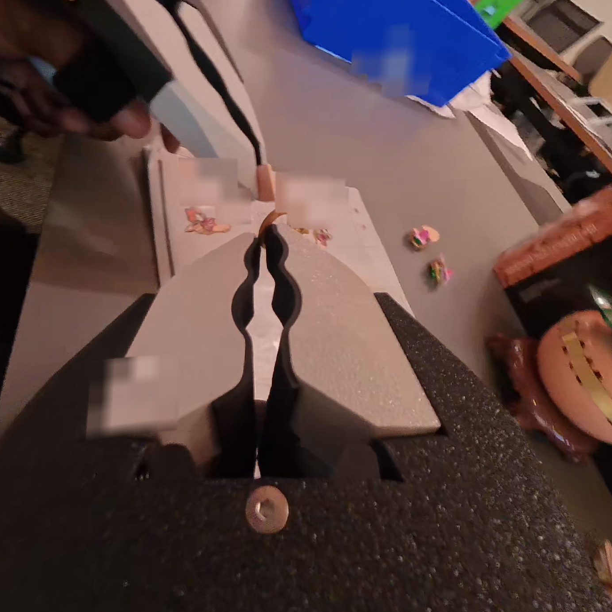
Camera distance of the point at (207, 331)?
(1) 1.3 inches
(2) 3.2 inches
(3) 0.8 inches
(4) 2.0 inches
(2) 3.2 inches
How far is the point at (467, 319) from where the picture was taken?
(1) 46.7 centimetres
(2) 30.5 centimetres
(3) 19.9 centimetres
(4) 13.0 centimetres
(2) 30.5 centimetres
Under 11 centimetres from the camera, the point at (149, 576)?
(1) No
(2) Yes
(2) Yes
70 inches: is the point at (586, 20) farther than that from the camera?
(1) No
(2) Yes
(2) Yes
